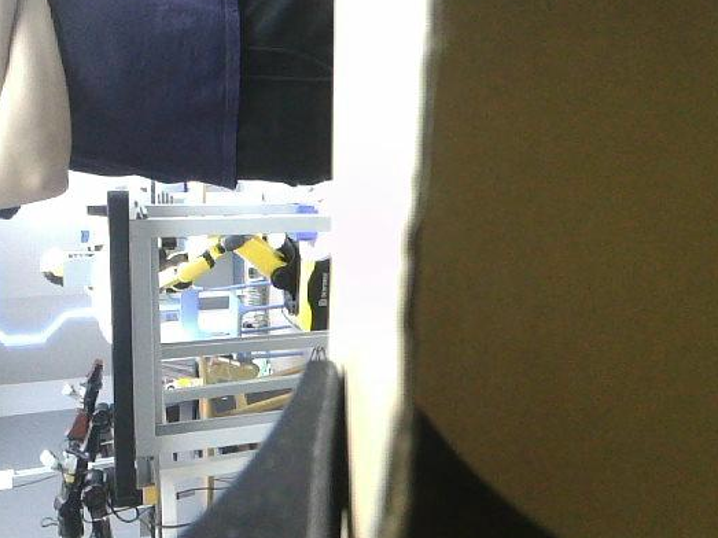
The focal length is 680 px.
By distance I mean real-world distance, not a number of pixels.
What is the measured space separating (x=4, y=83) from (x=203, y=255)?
8.539 feet

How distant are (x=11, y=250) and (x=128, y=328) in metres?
3.699

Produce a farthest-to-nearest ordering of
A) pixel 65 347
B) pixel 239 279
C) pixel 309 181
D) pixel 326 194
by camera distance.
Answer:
pixel 65 347
pixel 239 279
pixel 326 194
pixel 309 181

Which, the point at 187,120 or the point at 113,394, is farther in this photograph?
the point at 113,394

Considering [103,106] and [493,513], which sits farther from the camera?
[103,106]

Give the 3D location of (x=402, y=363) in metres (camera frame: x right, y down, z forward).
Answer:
(0.005, 0.011, 0.084)

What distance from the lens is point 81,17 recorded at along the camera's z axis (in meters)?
0.908

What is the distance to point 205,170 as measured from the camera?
3.434ft

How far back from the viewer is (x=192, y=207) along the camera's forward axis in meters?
1.884

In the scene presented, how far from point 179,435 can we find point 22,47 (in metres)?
1.323

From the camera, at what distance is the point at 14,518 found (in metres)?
3.803

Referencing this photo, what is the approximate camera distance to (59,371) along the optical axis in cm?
531.9

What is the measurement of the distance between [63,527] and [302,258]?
1.556 m

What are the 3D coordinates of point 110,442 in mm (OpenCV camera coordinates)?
(-738, 515, 2048)

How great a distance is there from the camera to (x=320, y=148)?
3.552ft

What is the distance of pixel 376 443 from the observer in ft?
0.288

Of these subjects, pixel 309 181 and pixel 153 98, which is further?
pixel 309 181

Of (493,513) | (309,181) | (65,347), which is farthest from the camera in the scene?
(65,347)

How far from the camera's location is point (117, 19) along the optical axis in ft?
3.012

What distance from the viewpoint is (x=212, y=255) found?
11.351 ft

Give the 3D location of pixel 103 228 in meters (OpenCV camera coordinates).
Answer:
(-0.962, -0.153, 2.542)

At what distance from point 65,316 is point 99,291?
2.941m

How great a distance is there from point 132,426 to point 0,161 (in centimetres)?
106.0
